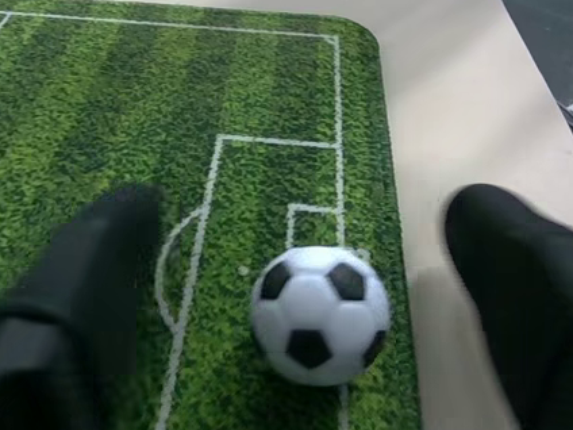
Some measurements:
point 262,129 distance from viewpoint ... 5 inches
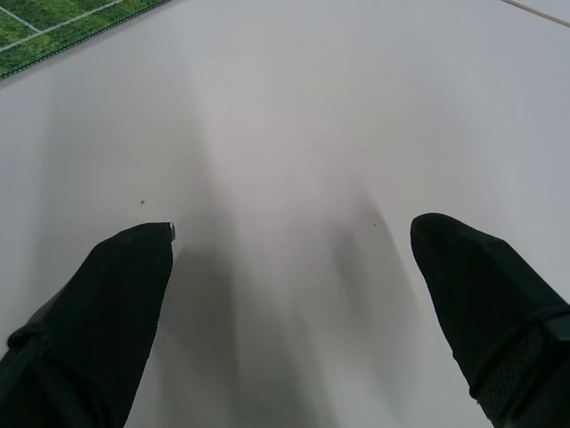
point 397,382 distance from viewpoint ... 4 inches
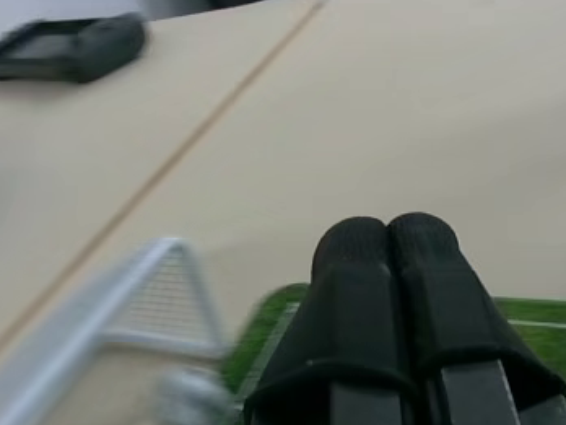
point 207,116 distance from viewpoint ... 19 inches
